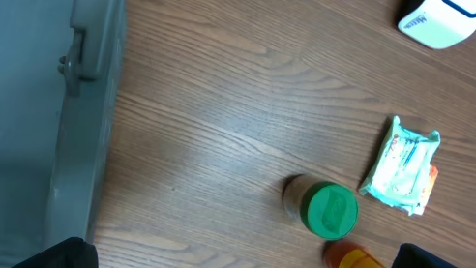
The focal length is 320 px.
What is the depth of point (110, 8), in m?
0.208
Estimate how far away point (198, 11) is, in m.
0.406
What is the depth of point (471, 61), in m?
0.500
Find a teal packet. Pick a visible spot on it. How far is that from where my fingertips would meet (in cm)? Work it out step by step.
Where the fingertips would meet: pixel (238, 257), depth ~ 9.5 cm
Teal packet: pixel (399, 183), depth ~ 44.2 cm
Ahead = object depth - fingertip depth = 44.2 - 9.5 = 34.7 cm
Right of the fingertips ~ 22.3 cm
Down from the fingertips ~ 1.9 cm
Distance = sqrt(ahead**2 + right**2 + down**2) = sqrt(34.7**2 + 22.3**2 + 1.9**2) = 41.3 cm
